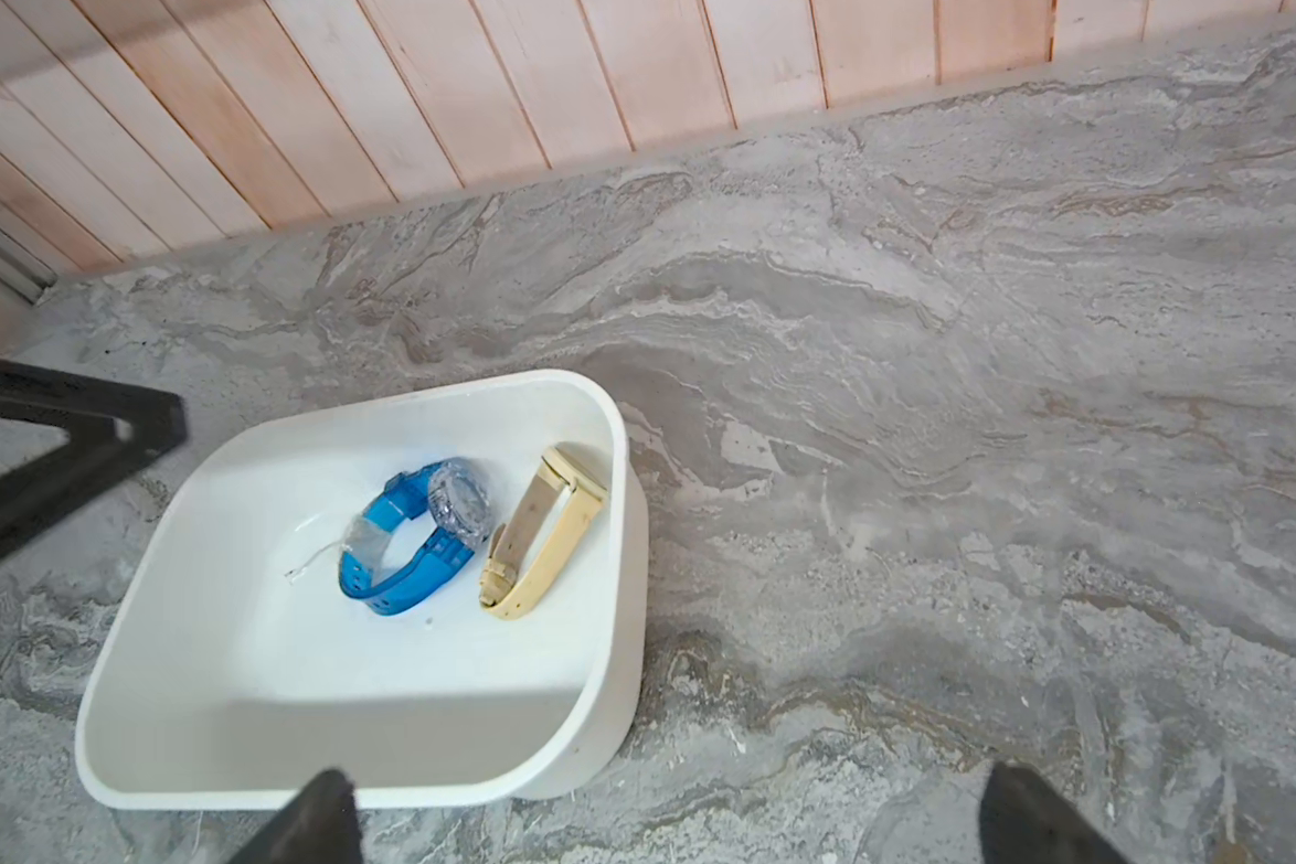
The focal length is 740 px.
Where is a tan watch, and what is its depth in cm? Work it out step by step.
Location: (512, 586)
Edges: (490, 612), (581, 468)
Size in the image = √((581 − 490)² + (612 − 468)²) = 170 px
Actual size ≈ 7.4 cm
Distance = focal length × actual size ÷ size in the image = 740 × 7.4 ÷ 170 = 32.2 cm
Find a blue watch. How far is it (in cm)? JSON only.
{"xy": [446, 490], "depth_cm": 35.4}
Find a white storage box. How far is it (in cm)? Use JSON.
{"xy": [254, 683], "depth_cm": 37.1}
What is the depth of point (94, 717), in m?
0.319
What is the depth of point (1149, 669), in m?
0.260
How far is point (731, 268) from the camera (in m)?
0.431
